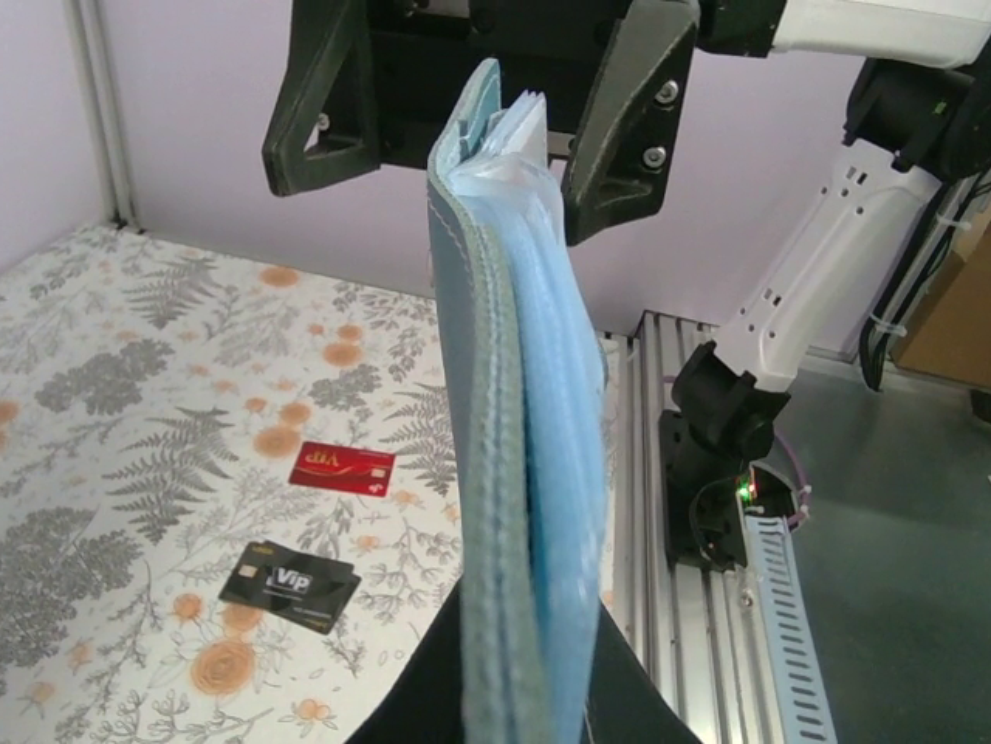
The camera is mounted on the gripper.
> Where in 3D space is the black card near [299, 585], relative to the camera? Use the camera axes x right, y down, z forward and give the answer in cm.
(-16.1, 16.2, 50.3)
